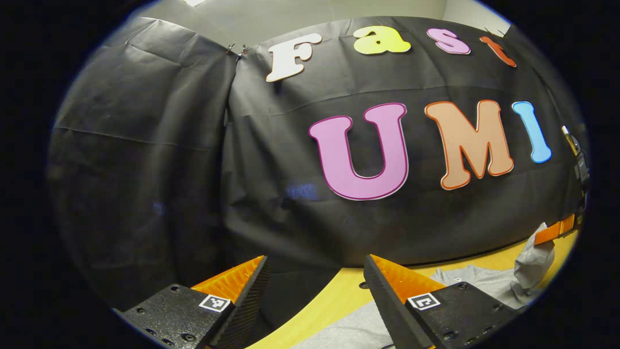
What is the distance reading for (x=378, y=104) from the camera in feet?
1.74

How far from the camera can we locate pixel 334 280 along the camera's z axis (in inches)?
21.53

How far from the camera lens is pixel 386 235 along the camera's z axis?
0.54 meters

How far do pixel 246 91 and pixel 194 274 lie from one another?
84.2 cm

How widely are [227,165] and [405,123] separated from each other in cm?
65.5

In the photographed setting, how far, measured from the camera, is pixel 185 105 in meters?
0.47

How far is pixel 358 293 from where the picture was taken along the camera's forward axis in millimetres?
437

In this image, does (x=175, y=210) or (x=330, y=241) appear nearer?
(x=175, y=210)

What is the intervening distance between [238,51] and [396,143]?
1.02 metres

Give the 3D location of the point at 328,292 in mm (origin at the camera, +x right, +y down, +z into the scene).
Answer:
(54, 430, 475)

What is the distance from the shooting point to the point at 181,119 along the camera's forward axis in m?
0.46

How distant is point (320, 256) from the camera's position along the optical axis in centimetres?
64.2

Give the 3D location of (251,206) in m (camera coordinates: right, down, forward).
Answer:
(-0.224, 0.136, 0.663)

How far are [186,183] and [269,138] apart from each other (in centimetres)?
34.8

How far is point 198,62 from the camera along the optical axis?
0.51 metres

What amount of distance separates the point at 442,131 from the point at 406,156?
15.5cm

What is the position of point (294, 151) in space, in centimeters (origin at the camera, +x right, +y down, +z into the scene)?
(-5.6, -9.2, 63.6)

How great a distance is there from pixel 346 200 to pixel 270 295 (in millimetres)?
570

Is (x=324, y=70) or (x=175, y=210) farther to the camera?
(x=324, y=70)

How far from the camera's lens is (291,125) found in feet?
2.11

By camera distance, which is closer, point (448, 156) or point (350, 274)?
point (448, 156)
